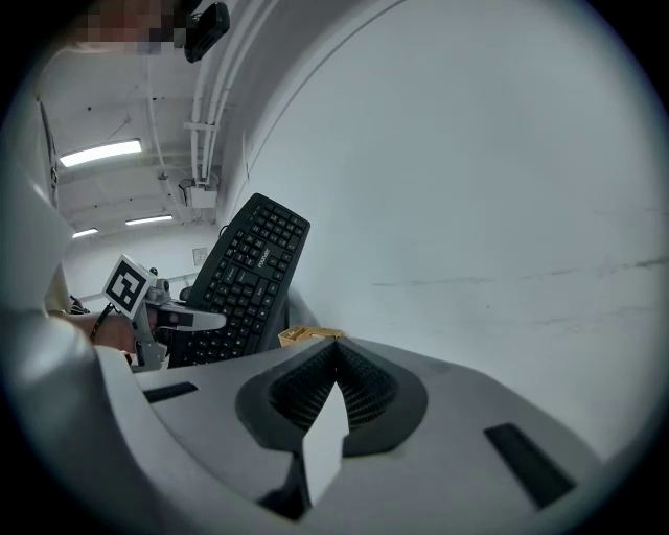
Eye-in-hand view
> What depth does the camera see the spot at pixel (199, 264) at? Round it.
approx. 342 centimeters
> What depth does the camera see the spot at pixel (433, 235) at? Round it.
approx. 35 centimeters
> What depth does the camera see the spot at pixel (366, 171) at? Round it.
approx. 45 centimeters
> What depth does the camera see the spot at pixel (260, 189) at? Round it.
approx. 108 centimeters
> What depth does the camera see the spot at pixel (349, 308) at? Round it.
approx. 60 centimeters
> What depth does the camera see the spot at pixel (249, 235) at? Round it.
approx. 28 centimeters
